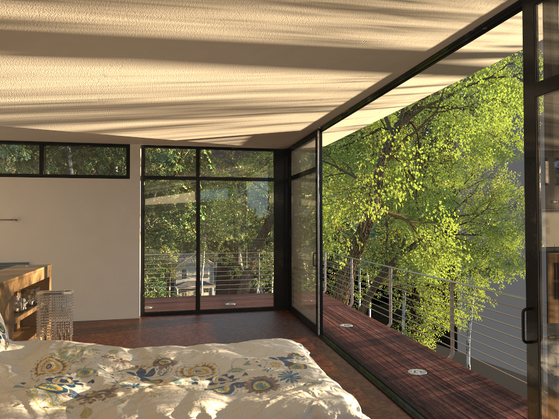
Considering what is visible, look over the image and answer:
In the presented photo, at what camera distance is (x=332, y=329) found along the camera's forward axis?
6690 millimetres

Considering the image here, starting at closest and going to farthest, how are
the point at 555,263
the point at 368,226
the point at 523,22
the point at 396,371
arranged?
the point at 555,263
the point at 523,22
the point at 396,371
the point at 368,226

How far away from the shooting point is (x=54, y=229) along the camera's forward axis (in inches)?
300

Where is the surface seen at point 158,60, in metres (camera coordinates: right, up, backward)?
(-0.61, 0.75, -2.74)

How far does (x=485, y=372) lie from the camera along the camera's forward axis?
39.8m

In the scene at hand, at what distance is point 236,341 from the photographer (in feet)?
20.4

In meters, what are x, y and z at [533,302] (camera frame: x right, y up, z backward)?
(1.18, -0.43, -2.41)

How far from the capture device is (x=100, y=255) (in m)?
7.71

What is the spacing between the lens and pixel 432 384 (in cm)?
444

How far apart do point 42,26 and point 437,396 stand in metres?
3.66

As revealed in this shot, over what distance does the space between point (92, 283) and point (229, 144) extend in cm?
286

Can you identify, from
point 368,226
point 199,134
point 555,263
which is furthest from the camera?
point 368,226

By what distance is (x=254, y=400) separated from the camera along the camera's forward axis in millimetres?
2430

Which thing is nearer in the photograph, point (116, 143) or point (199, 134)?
point (199, 134)

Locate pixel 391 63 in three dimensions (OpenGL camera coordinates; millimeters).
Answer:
(745, 971, -3479)

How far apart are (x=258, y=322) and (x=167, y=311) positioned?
4.97ft

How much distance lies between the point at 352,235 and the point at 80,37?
38.3 meters

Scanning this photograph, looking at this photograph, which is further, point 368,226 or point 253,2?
point 368,226

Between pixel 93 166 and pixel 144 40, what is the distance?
5.76 metres

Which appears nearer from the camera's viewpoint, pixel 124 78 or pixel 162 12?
pixel 162 12

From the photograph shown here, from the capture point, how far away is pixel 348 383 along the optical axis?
4.55 m

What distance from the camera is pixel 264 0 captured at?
2106 mm

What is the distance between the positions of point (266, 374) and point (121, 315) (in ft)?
17.6
